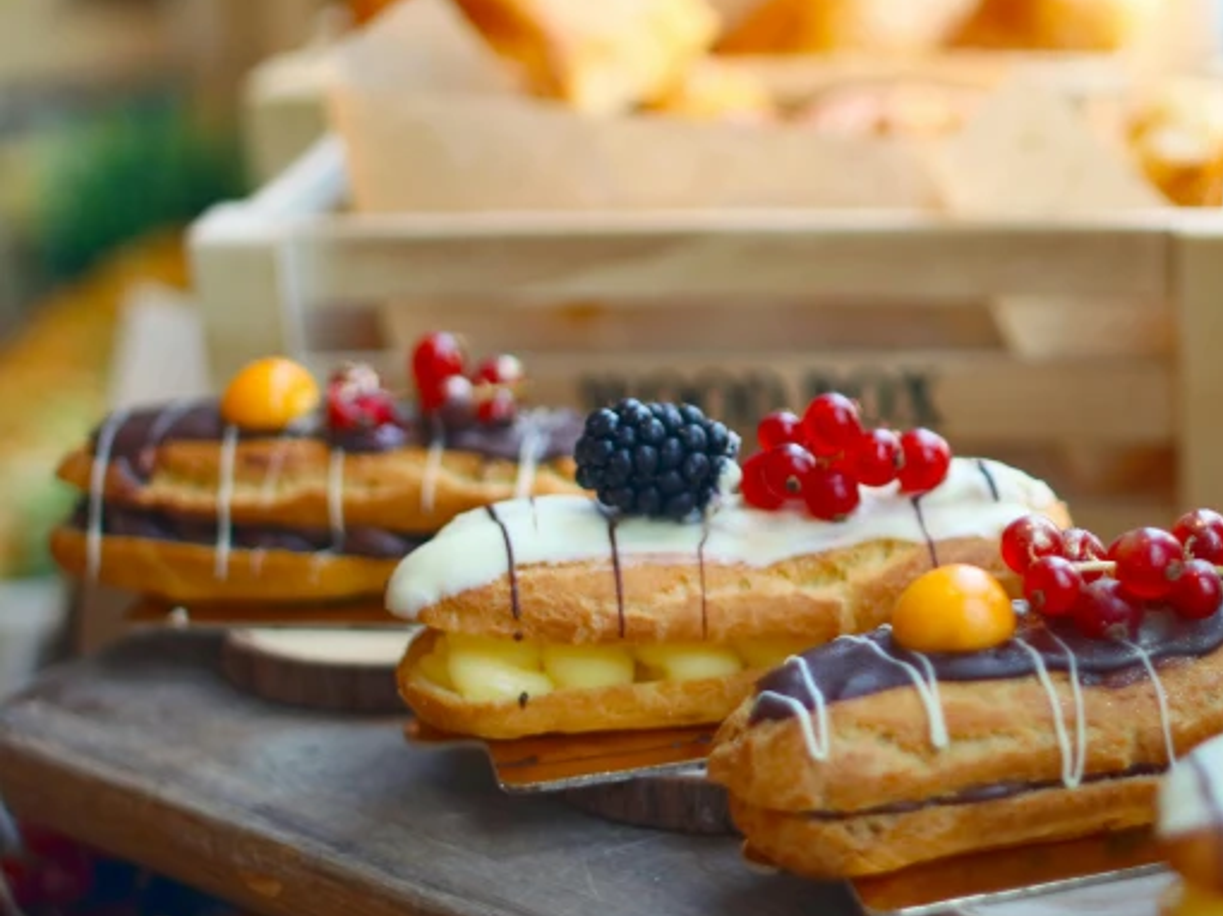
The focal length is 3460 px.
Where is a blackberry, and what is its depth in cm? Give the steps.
Pixel: (653, 459)
Edge pixels: (574, 454), (732, 461)
Apparent size = sqrt((732 - 574)^2 + (461 - 454)^2) = 158 px
Physical size ≈ 3.3 cm
Depth = focal length * physical size / apparent size = 3460 * 3.3 / 158 = 72.3 cm
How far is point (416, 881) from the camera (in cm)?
69.7
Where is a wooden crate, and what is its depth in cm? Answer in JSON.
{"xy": [814, 322], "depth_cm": 90.7}
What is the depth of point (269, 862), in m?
0.721
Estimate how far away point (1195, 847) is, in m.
0.587
